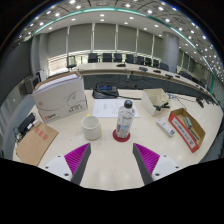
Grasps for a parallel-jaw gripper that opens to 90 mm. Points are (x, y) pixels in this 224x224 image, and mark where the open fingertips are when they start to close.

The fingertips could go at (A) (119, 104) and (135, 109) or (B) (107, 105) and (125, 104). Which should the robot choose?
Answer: A

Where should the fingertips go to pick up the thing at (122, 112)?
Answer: [[117, 108], [136, 108]]

